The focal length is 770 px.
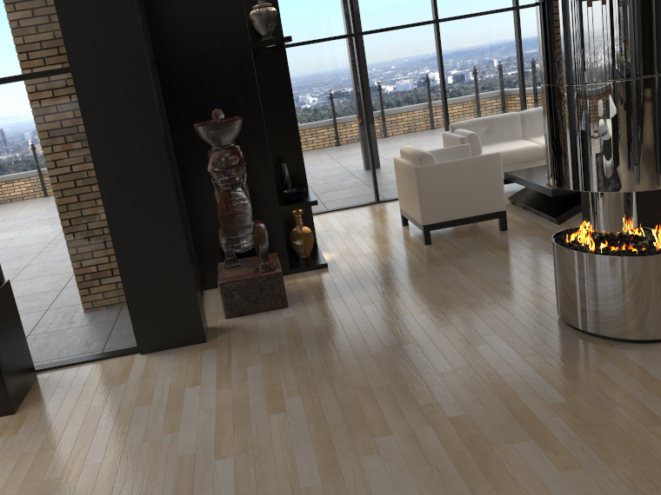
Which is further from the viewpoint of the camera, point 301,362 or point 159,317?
point 159,317

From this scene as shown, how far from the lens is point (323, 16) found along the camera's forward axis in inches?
360

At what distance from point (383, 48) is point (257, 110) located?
3.15 meters

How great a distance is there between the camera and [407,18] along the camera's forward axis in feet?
30.4

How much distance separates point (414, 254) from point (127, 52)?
10.4 feet

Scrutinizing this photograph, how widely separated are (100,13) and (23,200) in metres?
1.37

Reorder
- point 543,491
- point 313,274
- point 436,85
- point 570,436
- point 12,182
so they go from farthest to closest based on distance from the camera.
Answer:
point 436,85 > point 313,274 > point 12,182 > point 570,436 > point 543,491

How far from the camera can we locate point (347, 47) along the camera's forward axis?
30.3 ft

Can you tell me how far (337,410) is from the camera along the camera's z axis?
164 inches

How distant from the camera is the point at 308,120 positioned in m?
9.37

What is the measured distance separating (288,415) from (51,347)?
7.38ft

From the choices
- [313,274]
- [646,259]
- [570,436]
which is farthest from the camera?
[313,274]

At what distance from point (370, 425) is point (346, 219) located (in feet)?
17.2

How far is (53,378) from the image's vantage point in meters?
5.32

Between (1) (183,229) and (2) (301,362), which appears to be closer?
(2) (301,362)

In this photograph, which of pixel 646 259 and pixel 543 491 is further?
pixel 646 259

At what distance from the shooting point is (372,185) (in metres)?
9.65

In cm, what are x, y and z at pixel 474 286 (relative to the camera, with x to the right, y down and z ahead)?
(110, 30, 590)

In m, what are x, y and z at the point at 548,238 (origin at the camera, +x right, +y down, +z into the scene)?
(1.93, -0.08, 6.89)

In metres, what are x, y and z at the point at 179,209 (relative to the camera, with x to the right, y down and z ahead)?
(-1.06, -0.26, 5.41)

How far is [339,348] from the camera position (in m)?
5.05

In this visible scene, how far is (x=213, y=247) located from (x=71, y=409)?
2.45 meters

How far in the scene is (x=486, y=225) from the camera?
7.70 metres
